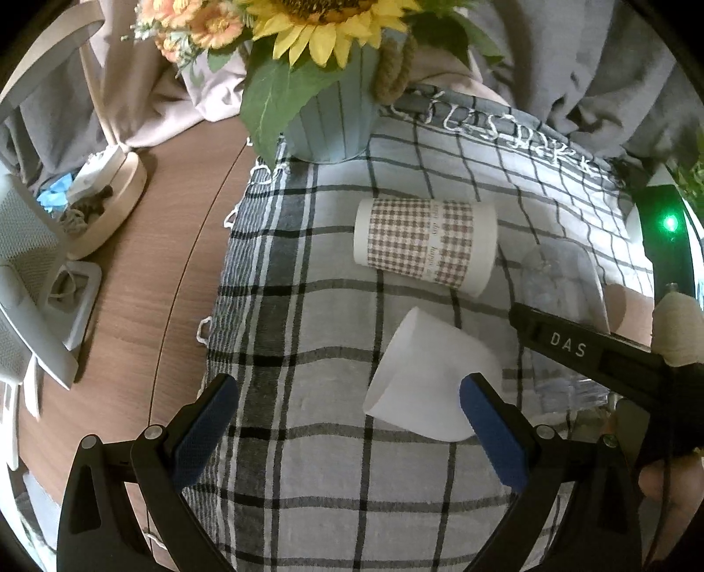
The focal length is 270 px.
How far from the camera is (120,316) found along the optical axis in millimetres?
194

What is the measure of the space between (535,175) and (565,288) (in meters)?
0.180

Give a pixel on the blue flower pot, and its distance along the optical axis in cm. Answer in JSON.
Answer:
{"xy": [335, 119], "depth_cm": 20.5}

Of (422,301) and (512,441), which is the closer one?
(512,441)

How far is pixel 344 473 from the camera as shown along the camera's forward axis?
0.152 meters

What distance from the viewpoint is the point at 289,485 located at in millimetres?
146

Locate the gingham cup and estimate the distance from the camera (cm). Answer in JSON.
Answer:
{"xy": [425, 242], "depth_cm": 16.3}

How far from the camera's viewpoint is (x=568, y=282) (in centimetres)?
21.5

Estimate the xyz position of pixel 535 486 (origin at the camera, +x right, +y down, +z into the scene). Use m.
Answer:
(0.046, 0.046, 0.042)

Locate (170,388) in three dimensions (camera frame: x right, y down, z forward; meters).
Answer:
(-0.141, 0.071, 0.172)

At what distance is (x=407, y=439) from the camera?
0.162 metres

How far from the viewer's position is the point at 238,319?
0.629 feet

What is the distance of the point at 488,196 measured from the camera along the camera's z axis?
0.254 metres

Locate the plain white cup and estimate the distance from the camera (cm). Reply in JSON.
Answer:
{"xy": [423, 374], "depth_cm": 11.8}

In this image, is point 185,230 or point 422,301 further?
point 185,230

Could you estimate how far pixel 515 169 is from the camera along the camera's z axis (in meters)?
0.281

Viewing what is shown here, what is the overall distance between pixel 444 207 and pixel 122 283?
304mm

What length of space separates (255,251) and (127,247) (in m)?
0.174

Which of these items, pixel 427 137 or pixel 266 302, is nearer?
pixel 266 302

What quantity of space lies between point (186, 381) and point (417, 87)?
42.5 centimetres
